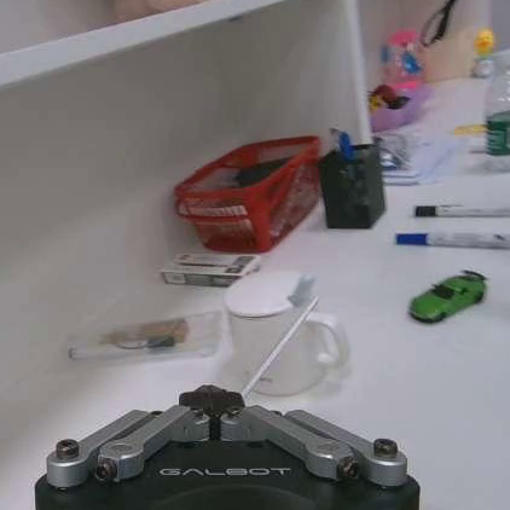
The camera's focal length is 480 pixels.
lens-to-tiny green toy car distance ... 48.9 centimeters
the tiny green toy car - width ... 3.6 centimeters
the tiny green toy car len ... 8.5 centimeters
